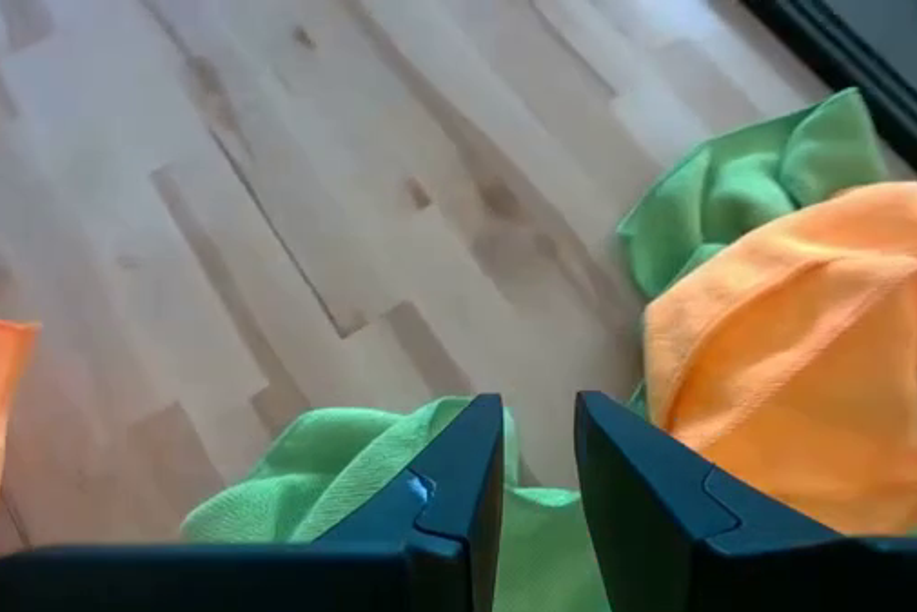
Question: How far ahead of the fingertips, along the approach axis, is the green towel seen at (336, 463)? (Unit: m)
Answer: 0.153 metres

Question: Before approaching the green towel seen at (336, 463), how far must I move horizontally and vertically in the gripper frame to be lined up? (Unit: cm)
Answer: left by 9.0 centimetres; down by 11.2 centimetres

